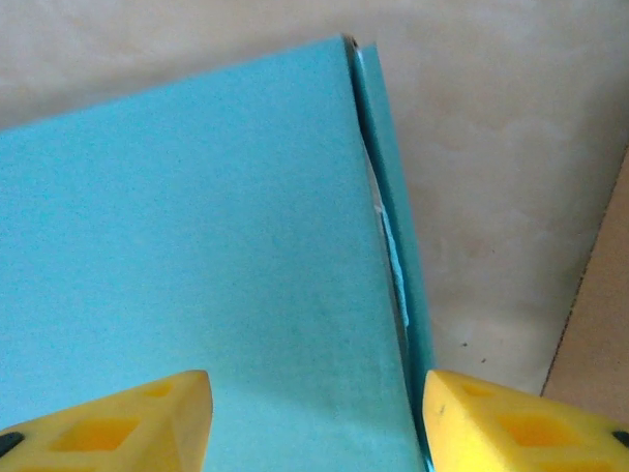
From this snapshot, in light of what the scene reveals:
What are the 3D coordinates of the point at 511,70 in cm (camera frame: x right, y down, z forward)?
(6.1, -5.1, 12.5)

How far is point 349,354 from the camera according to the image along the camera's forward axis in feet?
0.34

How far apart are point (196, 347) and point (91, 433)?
44 mm

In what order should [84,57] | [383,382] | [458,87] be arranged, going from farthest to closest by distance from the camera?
[84,57] > [458,87] > [383,382]

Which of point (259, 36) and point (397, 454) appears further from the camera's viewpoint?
point (259, 36)

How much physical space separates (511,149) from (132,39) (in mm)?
135

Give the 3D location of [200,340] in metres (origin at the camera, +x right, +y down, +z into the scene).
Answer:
(-0.032, 0.029, 0.114)

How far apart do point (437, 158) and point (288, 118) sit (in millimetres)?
53

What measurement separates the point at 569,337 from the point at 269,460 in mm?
92

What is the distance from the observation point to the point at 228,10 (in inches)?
5.43

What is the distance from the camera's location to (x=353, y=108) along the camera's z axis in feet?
0.34

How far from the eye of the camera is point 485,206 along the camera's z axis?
5.10 inches

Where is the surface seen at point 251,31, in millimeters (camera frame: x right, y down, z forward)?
(-21, -69, 137)

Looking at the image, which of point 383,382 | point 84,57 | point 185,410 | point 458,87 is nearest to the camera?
point 185,410

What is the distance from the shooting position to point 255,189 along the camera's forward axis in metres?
0.11

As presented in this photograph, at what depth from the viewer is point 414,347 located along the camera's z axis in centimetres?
10.5

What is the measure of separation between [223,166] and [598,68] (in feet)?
0.38

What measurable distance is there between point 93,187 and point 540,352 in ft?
0.49

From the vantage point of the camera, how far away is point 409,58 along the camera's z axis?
0.425 ft

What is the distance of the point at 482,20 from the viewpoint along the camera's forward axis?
125 millimetres

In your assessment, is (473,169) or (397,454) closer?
(397,454)

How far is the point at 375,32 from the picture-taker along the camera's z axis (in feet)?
0.43

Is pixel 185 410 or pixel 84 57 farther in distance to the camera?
pixel 84 57
